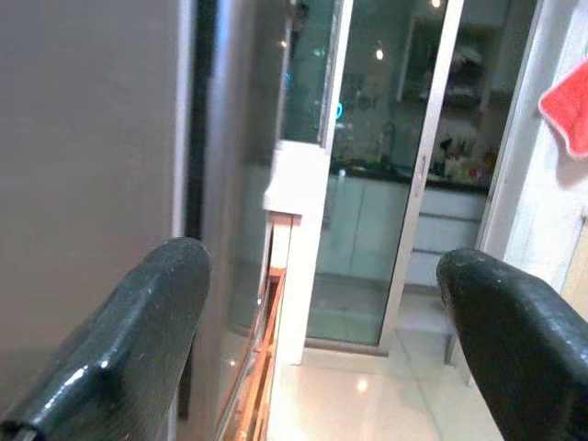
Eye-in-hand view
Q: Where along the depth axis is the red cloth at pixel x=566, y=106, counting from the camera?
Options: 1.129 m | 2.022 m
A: 1.129 m
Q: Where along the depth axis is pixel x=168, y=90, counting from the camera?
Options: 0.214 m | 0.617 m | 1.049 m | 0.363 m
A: 0.214 m
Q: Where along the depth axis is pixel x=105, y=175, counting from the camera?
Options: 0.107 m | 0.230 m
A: 0.230 m
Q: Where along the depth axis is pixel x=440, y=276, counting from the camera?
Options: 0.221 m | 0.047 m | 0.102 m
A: 0.102 m
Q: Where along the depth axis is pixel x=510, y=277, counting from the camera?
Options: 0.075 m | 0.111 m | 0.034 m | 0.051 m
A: 0.075 m
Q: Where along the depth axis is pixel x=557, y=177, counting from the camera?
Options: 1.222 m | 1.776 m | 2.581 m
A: 1.222 m
